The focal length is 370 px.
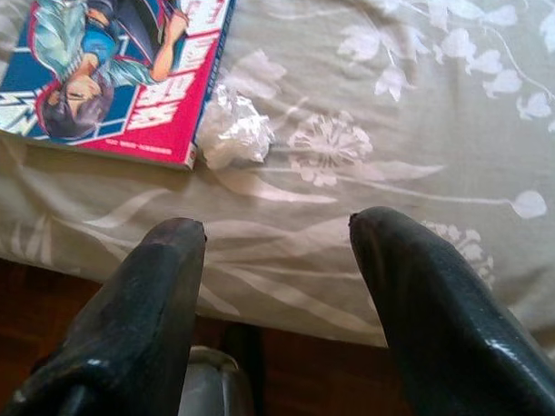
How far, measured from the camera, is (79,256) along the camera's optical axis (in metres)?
0.261

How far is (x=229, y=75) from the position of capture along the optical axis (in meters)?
0.257

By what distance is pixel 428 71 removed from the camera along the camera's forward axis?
0.260m

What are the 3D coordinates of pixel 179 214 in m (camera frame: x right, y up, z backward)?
(-0.067, -0.005, -0.246)

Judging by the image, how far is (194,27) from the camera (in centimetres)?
25.8

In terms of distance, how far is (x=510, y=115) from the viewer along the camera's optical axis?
0.253 meters

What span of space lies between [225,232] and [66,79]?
0.153 metres

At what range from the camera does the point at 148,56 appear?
9.97 inches

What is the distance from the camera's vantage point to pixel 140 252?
70mm

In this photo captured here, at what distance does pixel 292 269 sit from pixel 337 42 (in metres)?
0.169

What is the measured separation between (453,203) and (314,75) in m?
0.131

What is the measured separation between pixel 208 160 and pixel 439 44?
19.0 centimetres

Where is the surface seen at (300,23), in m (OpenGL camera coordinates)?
(0.017, 0.139, -0.267)

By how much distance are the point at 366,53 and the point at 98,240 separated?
0.770 ft

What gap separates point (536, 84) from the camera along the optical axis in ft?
0.843

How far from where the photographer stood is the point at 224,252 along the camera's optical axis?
24.9 cm

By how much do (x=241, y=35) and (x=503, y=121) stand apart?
0.653ft

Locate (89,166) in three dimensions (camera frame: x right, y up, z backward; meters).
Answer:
(-0.130, 0.029, -0.248)
